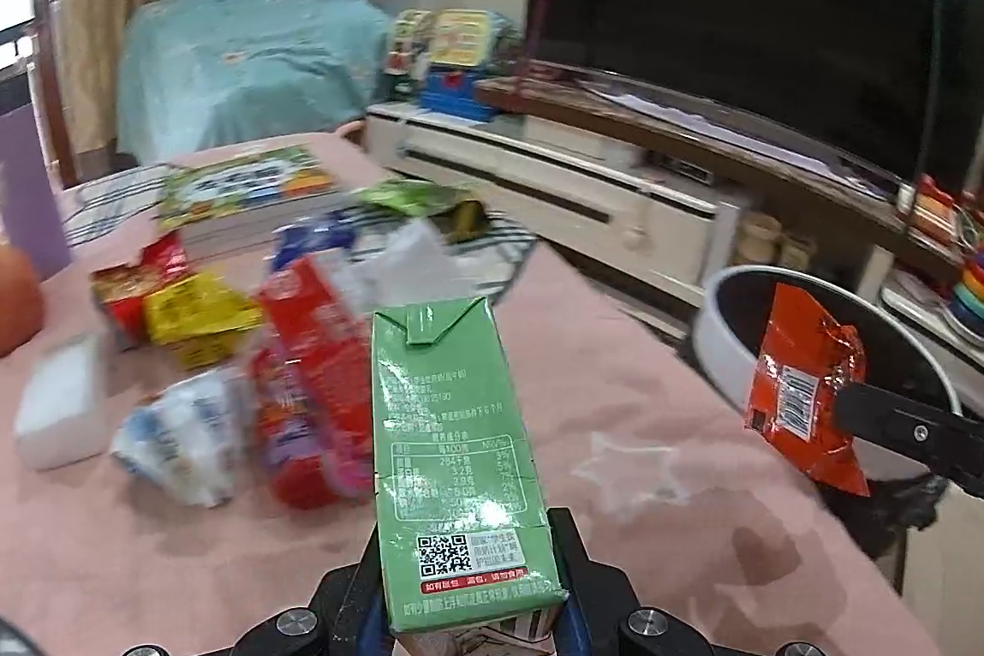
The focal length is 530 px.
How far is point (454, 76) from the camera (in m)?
1.377
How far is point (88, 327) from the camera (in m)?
0.308
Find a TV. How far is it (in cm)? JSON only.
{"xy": [761, 26], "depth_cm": 84.9}
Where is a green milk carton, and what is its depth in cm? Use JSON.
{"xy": [453, 445], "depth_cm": 10.7}
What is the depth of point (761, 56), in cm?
89.6
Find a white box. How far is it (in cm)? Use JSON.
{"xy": [63, 402], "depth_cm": 21.3}
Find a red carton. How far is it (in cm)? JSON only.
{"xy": [316, 385], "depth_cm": 21.1}
